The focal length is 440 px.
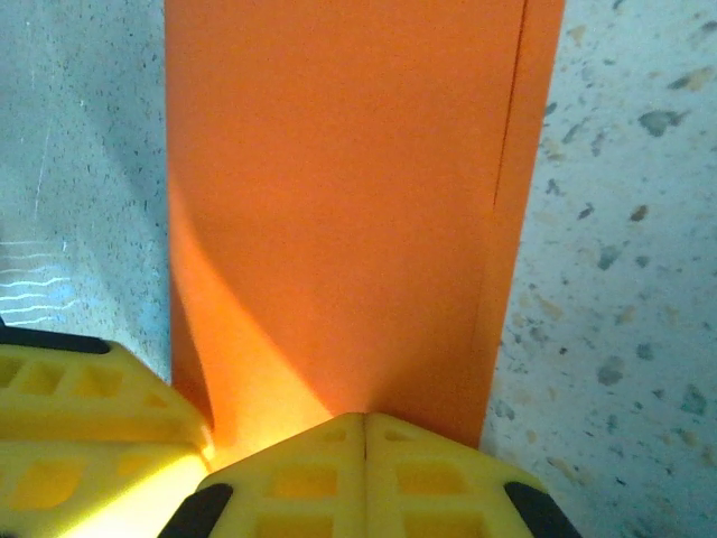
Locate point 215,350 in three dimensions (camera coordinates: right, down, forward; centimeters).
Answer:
(-4.7, 2.5, 14.2)

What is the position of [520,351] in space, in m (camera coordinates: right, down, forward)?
(0.026, 0.013, 0.071)

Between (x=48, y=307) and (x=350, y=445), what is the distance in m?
0.32

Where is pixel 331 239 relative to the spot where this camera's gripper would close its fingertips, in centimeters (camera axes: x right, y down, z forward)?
(-0.8, -4.2, 0.6)

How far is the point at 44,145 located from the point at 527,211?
1.030ft

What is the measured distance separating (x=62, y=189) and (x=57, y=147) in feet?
0.08

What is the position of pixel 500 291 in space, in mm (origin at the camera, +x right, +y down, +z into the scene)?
(23, 3, 73)

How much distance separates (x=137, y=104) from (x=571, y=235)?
0.17 meters

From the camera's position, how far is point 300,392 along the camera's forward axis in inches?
4.41

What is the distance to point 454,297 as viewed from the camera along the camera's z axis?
79 mm

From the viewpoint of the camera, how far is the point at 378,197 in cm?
8.9

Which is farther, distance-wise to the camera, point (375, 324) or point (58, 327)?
point (58, 327)

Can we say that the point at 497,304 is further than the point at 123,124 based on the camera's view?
No

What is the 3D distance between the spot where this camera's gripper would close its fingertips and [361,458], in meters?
0.02

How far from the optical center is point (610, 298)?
62 millimetres

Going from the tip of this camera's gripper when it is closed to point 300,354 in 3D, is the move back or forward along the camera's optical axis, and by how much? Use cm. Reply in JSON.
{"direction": "forward", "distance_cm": 1.8}

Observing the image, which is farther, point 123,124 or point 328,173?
point 123,124

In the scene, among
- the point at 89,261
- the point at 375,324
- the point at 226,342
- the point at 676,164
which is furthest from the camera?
the point at 89,261

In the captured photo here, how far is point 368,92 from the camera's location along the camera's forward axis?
8.8 centimetres

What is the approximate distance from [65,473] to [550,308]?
10.0 cm

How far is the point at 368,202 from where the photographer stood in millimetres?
91

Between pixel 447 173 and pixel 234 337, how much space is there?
0.280 ft

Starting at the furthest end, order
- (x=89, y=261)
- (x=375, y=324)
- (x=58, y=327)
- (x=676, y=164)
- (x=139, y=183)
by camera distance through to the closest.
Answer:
(x=58, y=327)
(x=89, y=261)
(x=139, y=183)
(x=375, y=324)
(x=676, y=164)

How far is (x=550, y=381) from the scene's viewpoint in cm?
6.8

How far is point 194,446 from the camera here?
105mm

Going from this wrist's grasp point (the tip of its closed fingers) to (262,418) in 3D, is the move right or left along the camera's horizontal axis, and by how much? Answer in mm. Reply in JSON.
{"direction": "left", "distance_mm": 29}

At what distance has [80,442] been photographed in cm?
9.5
